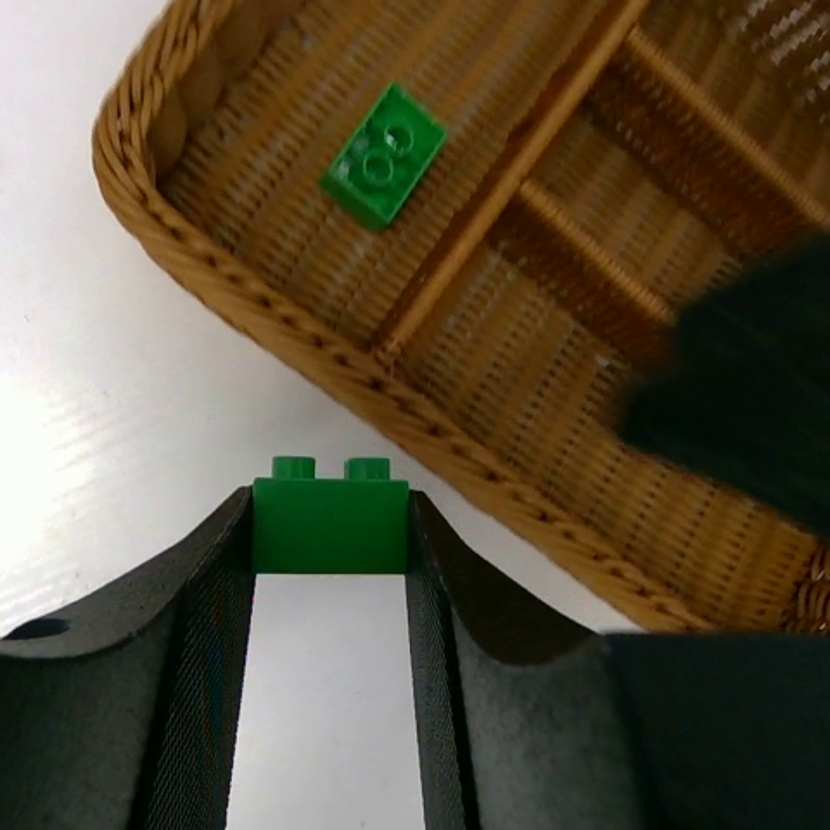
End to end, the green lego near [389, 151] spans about 5 cm.
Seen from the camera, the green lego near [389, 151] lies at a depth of 27 cm.
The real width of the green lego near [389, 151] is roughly 3 cm.
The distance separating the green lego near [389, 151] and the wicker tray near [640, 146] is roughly 13 cm.
